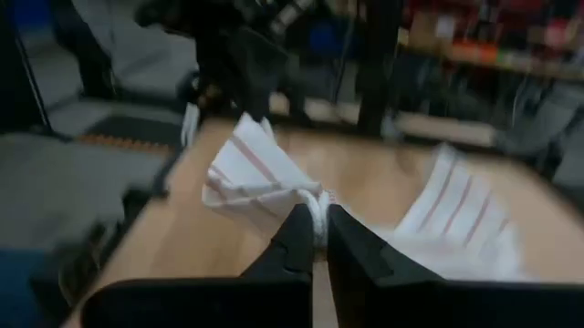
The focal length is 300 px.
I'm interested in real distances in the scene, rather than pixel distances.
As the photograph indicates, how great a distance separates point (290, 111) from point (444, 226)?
38.9 centimetres

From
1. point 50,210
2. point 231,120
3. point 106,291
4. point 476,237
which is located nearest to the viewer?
point 106,291

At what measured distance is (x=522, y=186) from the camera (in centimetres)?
59.8

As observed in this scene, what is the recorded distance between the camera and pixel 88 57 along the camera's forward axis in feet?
2.003

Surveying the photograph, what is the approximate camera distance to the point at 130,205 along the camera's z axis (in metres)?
0.398

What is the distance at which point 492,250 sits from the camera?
0.412 meters

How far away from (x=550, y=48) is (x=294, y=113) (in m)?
3.338

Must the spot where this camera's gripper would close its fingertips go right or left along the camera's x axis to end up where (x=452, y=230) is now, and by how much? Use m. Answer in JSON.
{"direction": "right", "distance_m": 0.225}

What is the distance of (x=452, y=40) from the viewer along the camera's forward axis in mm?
2597

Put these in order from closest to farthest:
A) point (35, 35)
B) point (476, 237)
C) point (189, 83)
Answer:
point (189, 83) < point (476, 237) < point (35, 35)

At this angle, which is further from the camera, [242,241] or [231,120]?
[231,120]

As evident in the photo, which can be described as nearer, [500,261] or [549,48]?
[500,261]

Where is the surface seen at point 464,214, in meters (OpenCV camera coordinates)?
(0.274, 0.080, 0.471)

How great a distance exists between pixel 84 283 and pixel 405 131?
675 mm

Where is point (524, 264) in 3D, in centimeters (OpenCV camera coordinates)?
(32.6, 14.2, 41.3)

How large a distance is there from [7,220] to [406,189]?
1704mm

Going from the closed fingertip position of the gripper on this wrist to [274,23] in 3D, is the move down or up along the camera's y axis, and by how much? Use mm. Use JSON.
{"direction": "up", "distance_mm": 147}

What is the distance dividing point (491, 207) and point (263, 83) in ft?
1.528

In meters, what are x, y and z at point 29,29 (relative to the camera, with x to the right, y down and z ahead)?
(-2.729, -1.400, 3.025)

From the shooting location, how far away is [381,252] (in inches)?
2.72

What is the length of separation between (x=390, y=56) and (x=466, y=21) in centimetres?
295.1

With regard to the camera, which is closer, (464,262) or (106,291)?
(106,291)

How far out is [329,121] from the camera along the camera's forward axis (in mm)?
688

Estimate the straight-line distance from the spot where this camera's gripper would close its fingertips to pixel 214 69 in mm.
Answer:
222

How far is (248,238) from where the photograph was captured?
381 mm

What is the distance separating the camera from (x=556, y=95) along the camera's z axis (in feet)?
9.620

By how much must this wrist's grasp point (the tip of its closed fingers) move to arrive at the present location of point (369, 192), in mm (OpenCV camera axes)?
(119, 29, 396)
